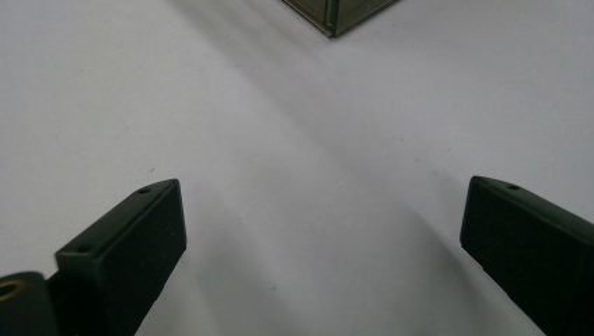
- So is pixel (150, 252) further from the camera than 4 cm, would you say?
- yes
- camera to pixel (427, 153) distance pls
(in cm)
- 12.1 cm
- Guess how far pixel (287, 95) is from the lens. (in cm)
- 13.5 cm
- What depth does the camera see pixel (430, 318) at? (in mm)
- 95 mm
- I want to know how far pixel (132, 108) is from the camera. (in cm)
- 13.4 cm
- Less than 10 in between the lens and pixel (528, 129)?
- yes
